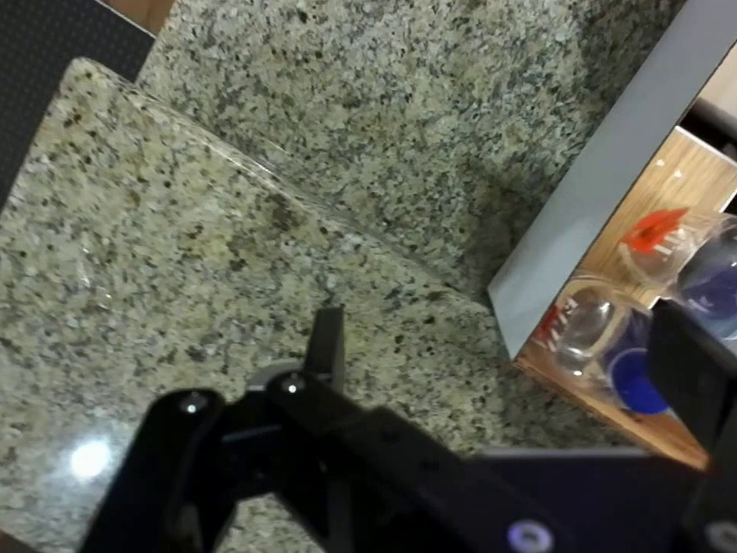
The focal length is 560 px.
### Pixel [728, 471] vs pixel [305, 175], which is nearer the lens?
pixel [728, 471]

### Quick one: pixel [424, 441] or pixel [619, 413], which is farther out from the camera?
pixel [619, 413]

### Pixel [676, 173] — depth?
around 43.3 cm

